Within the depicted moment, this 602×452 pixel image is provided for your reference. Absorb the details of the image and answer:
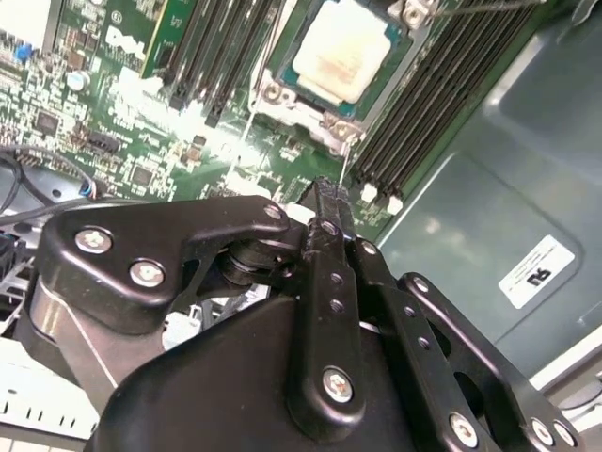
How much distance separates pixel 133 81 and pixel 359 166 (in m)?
0.141

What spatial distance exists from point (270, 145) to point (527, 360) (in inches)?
6.72

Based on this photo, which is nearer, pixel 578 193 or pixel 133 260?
pixel 133 260

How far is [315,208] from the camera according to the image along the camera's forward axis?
146 millimetres

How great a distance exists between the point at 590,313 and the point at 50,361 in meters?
0.159

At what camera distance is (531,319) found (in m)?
0.146

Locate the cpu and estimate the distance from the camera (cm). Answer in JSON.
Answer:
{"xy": [343, 52], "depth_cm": 19.8}

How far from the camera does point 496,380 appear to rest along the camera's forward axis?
0.092m

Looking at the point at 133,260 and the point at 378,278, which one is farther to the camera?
the point at 378,278

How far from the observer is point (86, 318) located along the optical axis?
0.217 ft

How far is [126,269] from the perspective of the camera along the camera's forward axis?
0.220 feet

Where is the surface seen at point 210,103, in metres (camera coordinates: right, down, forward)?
(-0.049, -0.067, 0.206)

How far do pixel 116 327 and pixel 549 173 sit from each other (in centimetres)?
18.1

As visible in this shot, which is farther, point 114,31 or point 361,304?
point 114,31

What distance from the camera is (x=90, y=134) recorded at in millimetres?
219

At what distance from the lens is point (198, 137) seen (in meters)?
0.225

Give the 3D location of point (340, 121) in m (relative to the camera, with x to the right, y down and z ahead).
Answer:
(0.024, -0.061, 0.221)

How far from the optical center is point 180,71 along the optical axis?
20.1 centimetres
